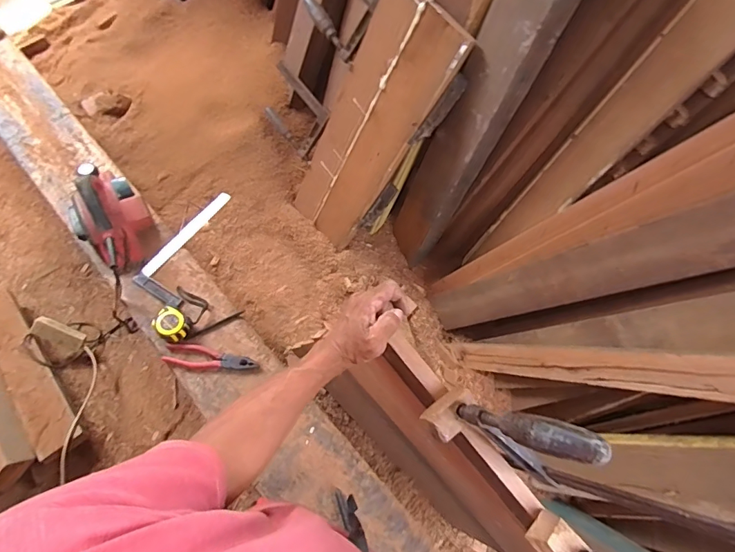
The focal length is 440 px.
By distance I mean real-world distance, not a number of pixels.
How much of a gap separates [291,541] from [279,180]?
1.134 metres

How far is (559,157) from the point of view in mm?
874

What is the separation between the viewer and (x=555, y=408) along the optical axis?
1078 mm

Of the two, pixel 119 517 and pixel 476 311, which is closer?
pixel 119 517

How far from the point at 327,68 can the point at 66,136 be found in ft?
2.353

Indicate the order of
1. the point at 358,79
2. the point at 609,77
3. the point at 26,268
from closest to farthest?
the point at 609,77 → the point at 358,79 → the point at 26,268

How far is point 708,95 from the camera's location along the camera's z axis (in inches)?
24.77

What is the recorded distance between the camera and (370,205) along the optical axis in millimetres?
1172

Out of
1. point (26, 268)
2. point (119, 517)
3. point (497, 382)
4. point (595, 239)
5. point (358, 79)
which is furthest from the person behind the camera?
point (26, 268)

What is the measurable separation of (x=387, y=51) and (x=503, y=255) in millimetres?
526

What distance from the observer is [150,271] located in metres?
1.013

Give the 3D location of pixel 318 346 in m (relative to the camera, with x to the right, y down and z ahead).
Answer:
(-0.063, 0.092, 0.573)

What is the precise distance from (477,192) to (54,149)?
1085mm

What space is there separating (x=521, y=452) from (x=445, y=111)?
690 millimetres

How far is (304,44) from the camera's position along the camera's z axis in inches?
47.53

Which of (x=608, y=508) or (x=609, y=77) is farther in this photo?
(x=608, y=508)

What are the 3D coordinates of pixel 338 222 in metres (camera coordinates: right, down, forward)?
(-0.082, -0.154, 1.273)

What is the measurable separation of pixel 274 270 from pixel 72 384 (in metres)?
0.873

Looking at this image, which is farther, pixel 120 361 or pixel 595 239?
pixel 120 361

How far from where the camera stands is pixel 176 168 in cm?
135.9

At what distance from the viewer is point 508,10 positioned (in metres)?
0.753

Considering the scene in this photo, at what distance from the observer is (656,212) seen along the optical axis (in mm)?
730

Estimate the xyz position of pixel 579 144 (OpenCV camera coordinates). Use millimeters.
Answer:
(398, -245, 823)
